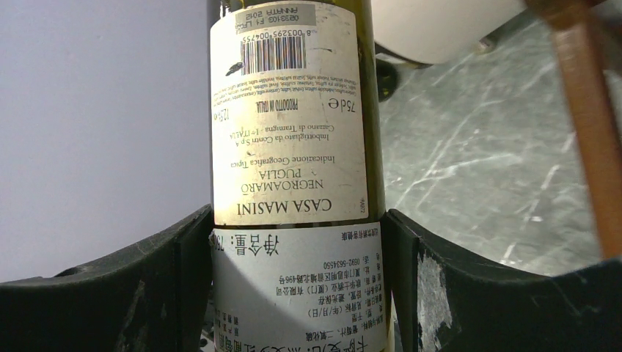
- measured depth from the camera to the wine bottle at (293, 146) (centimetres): 10
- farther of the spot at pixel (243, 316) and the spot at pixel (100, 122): spot at pixel (100, 122)
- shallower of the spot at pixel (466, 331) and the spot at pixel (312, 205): spot at pixel (466, 331)
